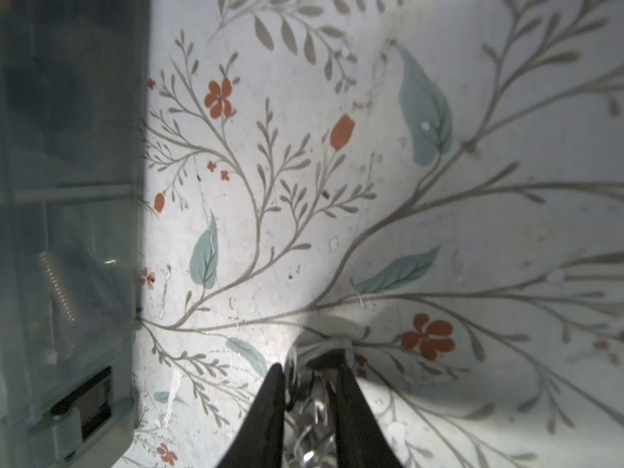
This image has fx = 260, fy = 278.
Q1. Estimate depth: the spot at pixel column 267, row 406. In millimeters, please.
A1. 72 millimeters

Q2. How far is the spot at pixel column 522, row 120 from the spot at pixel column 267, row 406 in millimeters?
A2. 98 millimeters

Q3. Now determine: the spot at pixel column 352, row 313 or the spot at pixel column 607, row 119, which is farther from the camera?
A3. the spot at pixel column 352, row 313

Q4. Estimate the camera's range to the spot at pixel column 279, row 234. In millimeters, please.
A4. 98 millimeters

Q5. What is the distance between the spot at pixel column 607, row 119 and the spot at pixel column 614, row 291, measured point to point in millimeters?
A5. 41 millimeters

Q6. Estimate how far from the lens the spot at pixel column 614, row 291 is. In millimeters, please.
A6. 69 millimeters

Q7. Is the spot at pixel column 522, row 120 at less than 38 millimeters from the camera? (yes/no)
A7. no

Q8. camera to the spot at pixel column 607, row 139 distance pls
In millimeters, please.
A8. 63 millimeters

